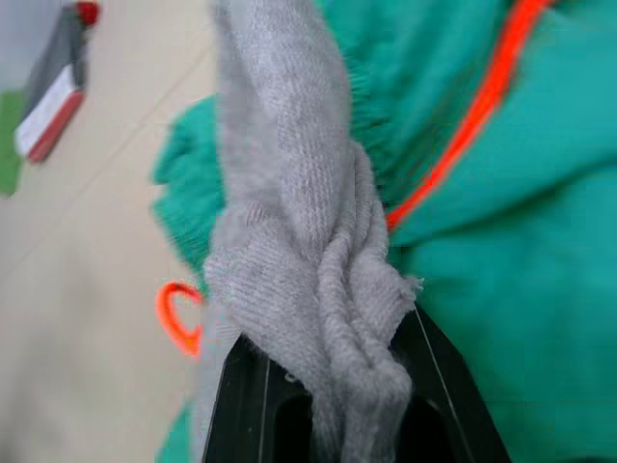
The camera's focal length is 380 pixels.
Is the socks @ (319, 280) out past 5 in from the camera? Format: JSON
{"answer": false}
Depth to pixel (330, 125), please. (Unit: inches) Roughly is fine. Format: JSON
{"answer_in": 3}
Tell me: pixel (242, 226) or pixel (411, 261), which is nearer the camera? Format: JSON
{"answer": "pixel (242, 226)"}
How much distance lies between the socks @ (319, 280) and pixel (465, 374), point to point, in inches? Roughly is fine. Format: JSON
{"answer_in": 1}
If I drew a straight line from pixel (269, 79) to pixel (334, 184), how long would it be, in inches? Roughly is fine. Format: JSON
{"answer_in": 1}
